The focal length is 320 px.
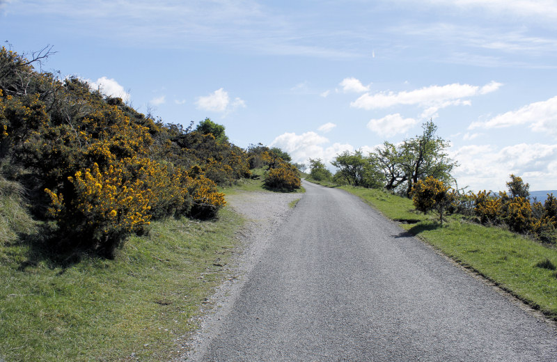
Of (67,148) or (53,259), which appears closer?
(53,259)

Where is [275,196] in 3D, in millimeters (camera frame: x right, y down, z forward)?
(-251, 1255, 25281)

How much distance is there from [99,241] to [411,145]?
34.9 meters

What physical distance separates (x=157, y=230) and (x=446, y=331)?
296 inches

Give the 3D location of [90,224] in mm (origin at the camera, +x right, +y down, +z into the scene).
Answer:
(-3514, 815, 5910)

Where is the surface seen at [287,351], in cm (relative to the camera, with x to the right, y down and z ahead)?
(12, 220, 405)

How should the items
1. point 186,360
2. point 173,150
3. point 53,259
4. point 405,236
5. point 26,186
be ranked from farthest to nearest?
point 173,150 > point 405,236 > point 26,186 > point 53,259 > point 186,360

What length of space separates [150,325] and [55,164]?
4.84 meters

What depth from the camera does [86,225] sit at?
5.98m

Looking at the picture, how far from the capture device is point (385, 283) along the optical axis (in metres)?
6.45

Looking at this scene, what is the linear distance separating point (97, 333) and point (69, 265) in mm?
1898

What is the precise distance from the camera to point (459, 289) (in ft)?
20.0

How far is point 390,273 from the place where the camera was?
23.2 feet

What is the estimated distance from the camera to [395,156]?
3806 centimetres

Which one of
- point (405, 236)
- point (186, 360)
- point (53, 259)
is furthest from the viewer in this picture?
point (405, 236)

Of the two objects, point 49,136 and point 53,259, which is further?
point 49,136

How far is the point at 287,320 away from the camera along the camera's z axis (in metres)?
4.91

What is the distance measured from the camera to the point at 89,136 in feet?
30.9

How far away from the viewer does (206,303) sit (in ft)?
18.7

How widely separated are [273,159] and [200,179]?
32926 millimetres

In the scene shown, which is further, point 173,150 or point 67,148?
point 173,150

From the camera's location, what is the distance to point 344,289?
613 centimetres

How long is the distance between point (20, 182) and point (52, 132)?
4.87 ft
